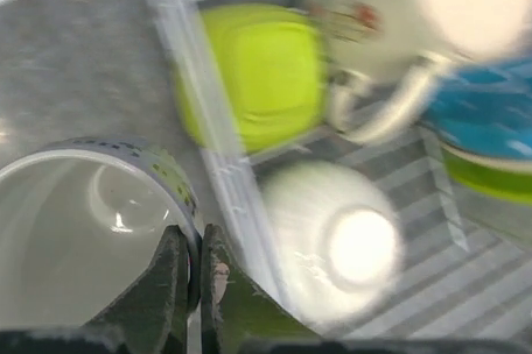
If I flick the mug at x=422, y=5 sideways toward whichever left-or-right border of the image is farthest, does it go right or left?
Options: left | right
left
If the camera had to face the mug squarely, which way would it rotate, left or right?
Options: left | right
right
